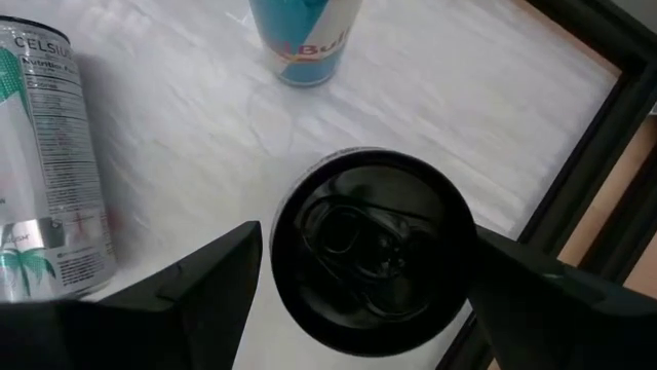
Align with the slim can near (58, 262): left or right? left
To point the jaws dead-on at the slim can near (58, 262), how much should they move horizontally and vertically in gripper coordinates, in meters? 0.157 to the left, 0.048 down
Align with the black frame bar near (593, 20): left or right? right
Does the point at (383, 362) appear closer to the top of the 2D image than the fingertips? no
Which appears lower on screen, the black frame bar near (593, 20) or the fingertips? the fingertips
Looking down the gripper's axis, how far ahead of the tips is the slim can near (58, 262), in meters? 0.056
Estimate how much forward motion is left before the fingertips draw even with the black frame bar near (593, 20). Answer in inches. 6.9
